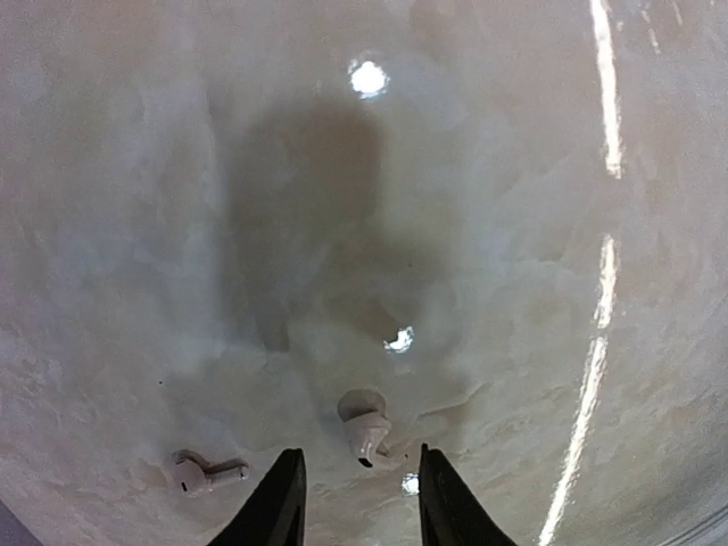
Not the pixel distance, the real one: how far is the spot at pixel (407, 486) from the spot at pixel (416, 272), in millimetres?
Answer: about 99 mm
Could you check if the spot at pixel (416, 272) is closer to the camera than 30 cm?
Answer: yes
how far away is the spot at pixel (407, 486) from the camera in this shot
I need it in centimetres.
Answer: about 14.8 cm
